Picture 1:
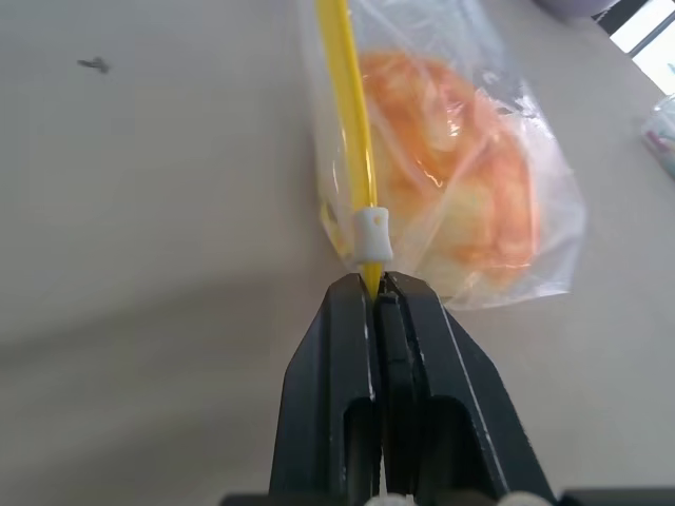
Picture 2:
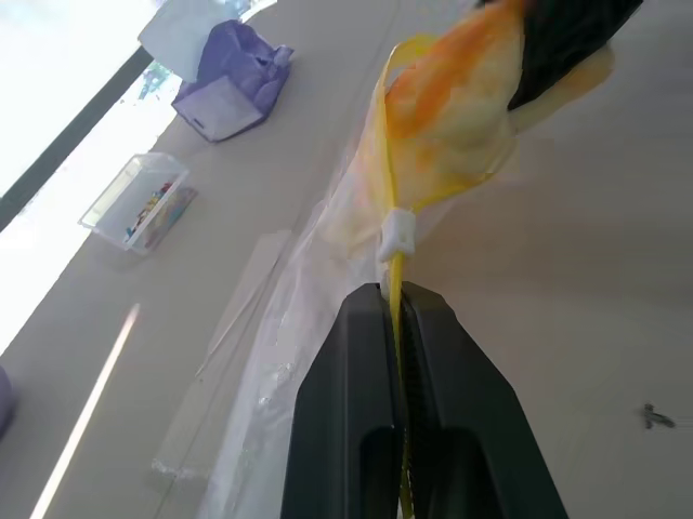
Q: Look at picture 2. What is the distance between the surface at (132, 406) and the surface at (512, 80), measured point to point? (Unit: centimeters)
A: 29.3 cm
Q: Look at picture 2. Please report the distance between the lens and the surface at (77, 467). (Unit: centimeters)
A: 28.2 cm
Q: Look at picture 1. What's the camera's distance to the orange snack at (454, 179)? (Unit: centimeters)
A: 13.2 cm
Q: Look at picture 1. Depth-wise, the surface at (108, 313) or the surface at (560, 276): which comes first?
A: The surface at (108, 313)
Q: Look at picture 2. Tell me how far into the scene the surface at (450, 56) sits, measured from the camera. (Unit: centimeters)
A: 11.7 cm
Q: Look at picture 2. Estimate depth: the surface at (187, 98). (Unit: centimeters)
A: 43.2 cm
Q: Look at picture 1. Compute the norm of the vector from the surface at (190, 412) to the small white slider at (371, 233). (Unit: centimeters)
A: 5.8 cm
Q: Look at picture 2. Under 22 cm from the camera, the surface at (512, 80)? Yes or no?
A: Yes
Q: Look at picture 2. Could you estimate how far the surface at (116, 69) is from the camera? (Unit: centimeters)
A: 73.3 cm
